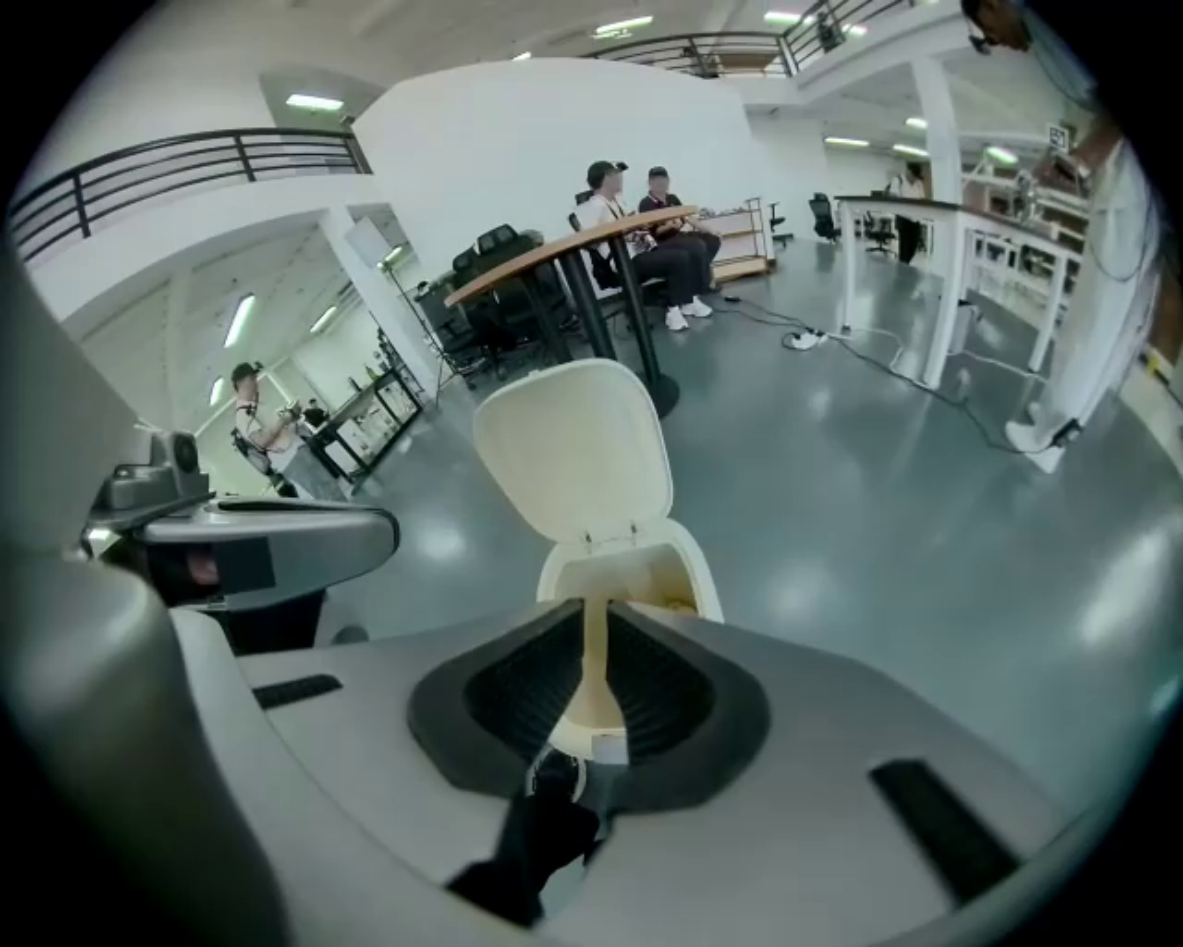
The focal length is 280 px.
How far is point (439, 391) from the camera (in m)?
2.730
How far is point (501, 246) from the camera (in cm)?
190.7
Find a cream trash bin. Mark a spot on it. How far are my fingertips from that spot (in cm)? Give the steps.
Where the fingertips would meet: at (575, 601), depth ≈ 10.7 cm
Cream trash bin: at (573, 444), depth ≈ 28.7 cm
Forward = object depth - fingertip depth = 28.7 - 10.7 = 18.0 cm
Right of the fingertips ≈ -1.3 cm
Down from the fingertips ≈ -7.9 cm
Distance = √(forward² + right² + down²) = √(18.0² + (-1.3)² + (-7.9)²) = 19.7 cm
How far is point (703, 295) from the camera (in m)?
2.156
